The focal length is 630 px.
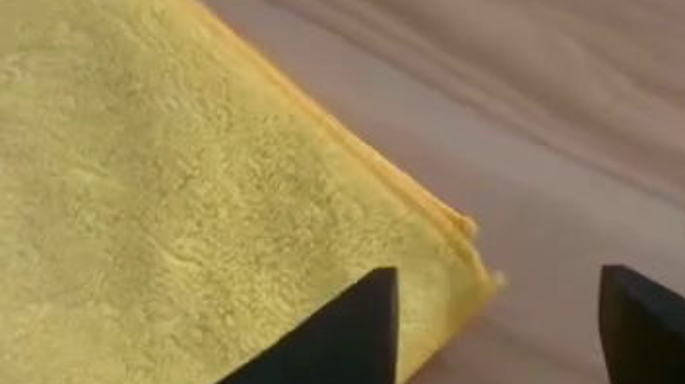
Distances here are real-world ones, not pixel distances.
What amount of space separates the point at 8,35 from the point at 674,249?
19.4 cm

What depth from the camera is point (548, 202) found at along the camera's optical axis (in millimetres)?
171

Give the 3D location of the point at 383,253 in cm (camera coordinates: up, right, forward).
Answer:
(-1.7, 1.2, 17.4)

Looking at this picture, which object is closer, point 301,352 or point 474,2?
point 301,352

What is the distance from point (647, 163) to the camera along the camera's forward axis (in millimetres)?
168

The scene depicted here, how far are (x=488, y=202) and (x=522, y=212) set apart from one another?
0.40 inches

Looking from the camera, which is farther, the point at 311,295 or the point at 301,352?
the point at 311,295

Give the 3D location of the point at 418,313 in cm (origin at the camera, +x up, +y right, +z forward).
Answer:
(-3.3, 2.1, 17.2)

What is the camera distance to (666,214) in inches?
6.59

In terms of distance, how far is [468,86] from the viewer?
174mm

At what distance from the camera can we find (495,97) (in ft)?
0.57

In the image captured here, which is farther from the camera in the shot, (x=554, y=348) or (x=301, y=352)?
(x=554, y=348)

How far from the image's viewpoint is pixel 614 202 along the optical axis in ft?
0.55

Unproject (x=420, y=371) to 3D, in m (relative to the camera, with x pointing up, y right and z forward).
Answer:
(-0.049, 0.022, 0.172)

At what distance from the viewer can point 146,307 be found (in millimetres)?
180

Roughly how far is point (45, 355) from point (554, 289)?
0.454 ft

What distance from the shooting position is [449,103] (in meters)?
0.17

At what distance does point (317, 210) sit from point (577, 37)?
0.09 meters

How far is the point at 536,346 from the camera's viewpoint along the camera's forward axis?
169 mm

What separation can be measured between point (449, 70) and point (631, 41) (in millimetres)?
54

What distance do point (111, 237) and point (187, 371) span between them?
0.136 feet
